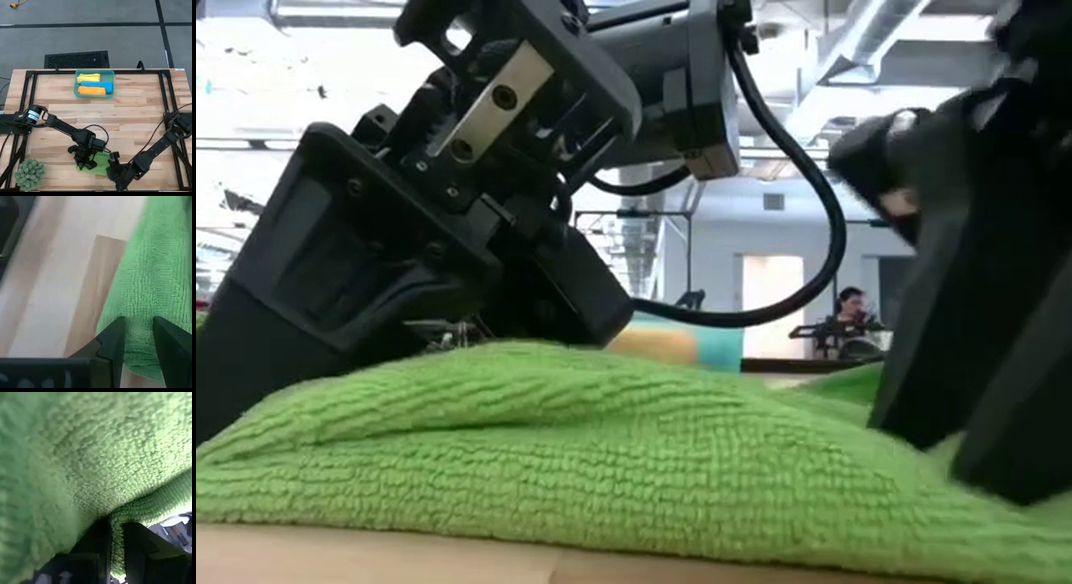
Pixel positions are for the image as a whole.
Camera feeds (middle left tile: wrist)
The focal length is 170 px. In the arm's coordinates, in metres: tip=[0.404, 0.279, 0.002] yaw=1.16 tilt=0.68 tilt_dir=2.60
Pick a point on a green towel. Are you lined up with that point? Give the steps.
Green towel: at (138, 324)
Spot straight below the gripper: (139, 321)
Error right in the image ≈ -0.001 m
Error up in the image ≈ -0.002 m
Image right, in the arm's axes = (cos(yaw), sin(yaw)) = (cos(1.16), sin(1.16)) = (0.399, 0.917)
Image up, in the arm's axes = (-sin(yaw), cos(yaw)) = (-0.917, 0.399)
Move = error right * image right + error up * image up = -0.001 * (0.399, 0.917) + (-0.002) * (-0.917, 0.399) = (0.001, -0.002) m
New position = tip + move = (0.404, 0.279) + (0.001, -0.002) = (0.405, 0.277) m
Distance to move = sqrt(0.001^2 + (-0.002)^2) = 0.002 m
Lined up (within 0.02 m)? 0.002 < 0.02, so yes
